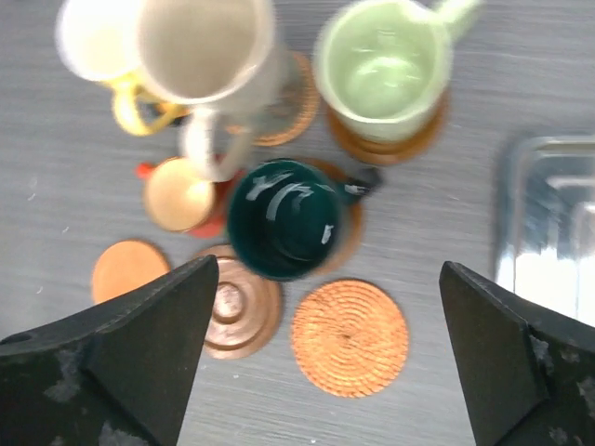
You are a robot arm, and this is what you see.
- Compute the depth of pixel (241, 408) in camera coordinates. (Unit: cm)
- about 39.5 cm
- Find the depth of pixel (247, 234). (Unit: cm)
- about 31.8 cm
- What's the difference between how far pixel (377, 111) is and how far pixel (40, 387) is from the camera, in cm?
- about 29.2 cm
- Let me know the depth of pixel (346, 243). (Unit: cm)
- about 35.1 cm
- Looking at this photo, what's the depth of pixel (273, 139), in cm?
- about 38.5 cm
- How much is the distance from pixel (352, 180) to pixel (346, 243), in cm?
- about 5.8 cm
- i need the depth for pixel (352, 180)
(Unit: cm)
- about 36.1 cm
